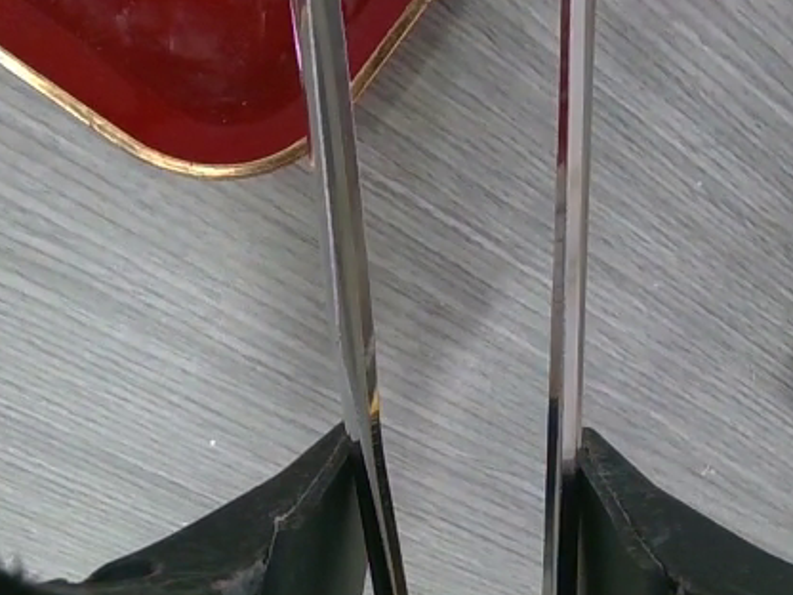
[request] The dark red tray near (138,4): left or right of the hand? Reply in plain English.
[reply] In this image, the dark red tray near (138,4) sits on the gripper's left.
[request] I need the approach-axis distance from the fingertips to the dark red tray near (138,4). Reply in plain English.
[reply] Ignoring sideways offset, the dark red tray near (138,4) is ahead of the fingertips along the approach axis by 7cm.
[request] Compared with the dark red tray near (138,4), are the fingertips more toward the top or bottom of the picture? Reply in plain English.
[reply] The fingertips are nearer the bottom of the picture than the dark red tray near (138,4).
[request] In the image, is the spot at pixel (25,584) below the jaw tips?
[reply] Yes.
